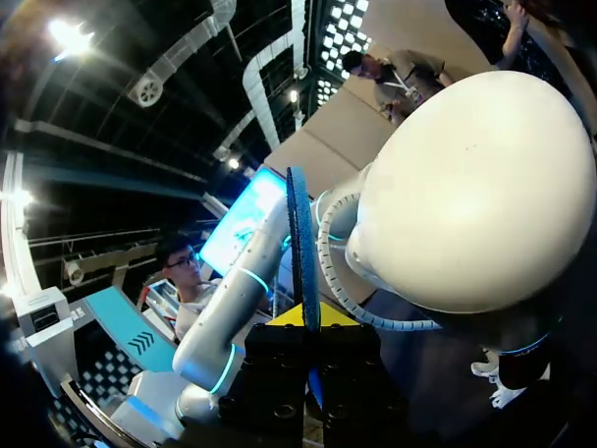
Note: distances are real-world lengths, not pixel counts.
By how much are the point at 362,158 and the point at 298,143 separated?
73.2cm

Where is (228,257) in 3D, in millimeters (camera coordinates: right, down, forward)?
(-644, 305, 1800)

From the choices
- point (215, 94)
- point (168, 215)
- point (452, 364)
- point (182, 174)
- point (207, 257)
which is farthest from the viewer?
point (168, 215)

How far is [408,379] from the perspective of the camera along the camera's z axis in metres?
0.363

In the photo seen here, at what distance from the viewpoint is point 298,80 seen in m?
5.446

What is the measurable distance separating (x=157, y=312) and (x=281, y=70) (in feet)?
19.619

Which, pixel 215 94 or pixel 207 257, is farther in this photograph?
pixel 215 94

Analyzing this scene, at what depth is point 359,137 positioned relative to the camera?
2169mm

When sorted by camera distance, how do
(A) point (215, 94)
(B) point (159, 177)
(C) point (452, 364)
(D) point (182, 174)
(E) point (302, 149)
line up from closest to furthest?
(C) point (452, 364), (E) point (302, 149), (A) point (215, 94), (B) point (159, 177), (D) point (182, 174)

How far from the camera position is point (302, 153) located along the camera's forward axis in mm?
2077

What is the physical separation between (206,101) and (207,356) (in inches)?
215.88

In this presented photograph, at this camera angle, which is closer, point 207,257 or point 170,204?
point 207,257

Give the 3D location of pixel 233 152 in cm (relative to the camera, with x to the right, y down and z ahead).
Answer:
(-211.6, -227.5, 614.4)

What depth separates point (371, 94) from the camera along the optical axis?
2098 mm

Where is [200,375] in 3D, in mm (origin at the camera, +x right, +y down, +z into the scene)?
(-192, 283, 281)

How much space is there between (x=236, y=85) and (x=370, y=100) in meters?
3.938

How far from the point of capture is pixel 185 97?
3.578m

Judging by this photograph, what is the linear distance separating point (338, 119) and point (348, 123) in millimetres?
123

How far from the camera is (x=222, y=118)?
500.4cm

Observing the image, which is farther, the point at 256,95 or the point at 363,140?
the point at 256,95

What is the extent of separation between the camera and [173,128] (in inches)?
158.75

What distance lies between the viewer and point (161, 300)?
49.31 inches

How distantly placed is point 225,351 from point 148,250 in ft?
24.945
